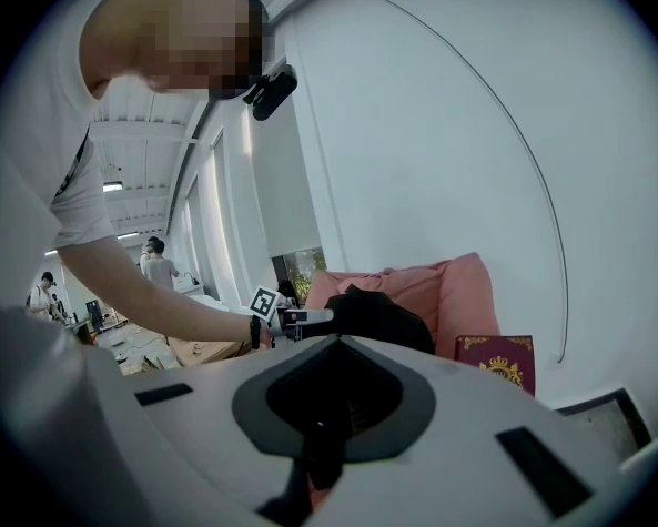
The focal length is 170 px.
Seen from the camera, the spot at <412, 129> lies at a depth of 420 mm.
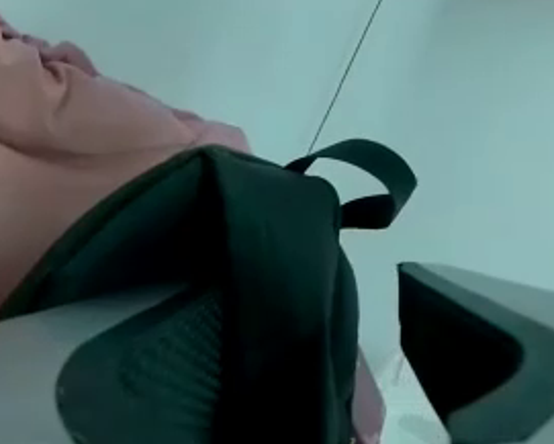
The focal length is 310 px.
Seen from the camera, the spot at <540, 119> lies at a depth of 1027 mm.
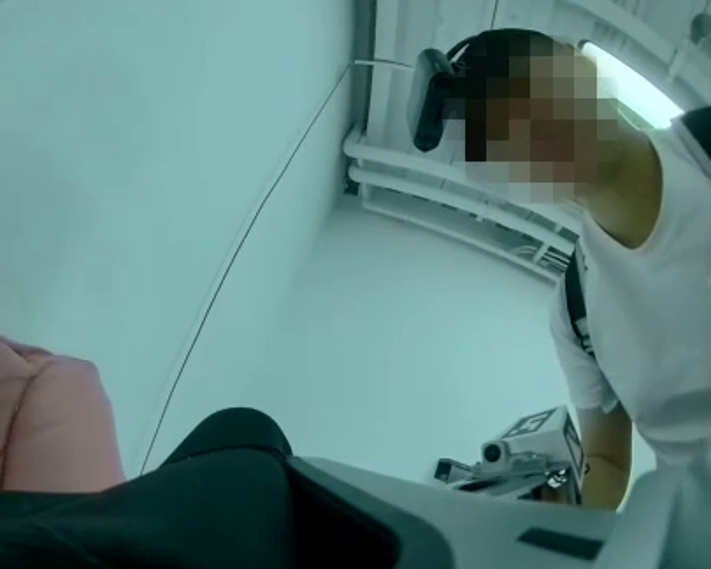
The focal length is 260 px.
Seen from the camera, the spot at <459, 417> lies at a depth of 1304 mm.
